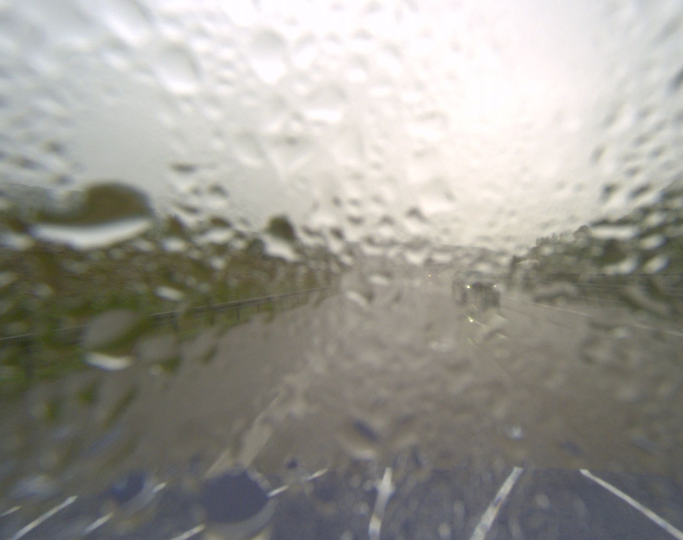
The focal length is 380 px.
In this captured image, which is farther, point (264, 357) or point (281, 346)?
point (281, 346)

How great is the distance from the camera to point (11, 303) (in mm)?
11826

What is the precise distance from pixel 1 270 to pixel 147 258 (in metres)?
8.78

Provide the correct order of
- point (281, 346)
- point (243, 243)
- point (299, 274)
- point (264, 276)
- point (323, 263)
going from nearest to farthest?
point (281, 346)
point (264, 276)
point (299, 274)
point (243, 243)
point (323, 263)

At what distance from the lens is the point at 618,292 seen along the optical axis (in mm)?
15704

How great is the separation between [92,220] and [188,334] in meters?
18.6

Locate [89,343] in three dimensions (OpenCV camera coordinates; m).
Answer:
(-4.68, 1.41, 7.88)

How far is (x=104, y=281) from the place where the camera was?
1639cm

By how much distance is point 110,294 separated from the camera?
15.4 m

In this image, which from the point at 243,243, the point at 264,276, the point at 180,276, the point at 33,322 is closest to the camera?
the point at 33,322

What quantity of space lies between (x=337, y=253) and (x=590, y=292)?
59.6 meters

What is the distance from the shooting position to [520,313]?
45.2 ft

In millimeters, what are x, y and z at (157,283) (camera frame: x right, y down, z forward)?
(-8316, 669, 18968)

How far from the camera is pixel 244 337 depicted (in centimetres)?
1100

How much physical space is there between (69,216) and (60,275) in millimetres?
12839

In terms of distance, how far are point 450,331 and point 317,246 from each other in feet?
189

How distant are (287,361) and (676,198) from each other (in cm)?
7058

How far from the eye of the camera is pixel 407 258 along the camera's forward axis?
3055mm

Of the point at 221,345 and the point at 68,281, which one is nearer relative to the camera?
the point at 221,345

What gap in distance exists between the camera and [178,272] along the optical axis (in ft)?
72.4

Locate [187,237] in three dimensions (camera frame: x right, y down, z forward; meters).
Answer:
(-14.07, -2.98, 38.03)

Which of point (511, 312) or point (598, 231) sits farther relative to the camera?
point (598, 231)

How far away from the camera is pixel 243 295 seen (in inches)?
943
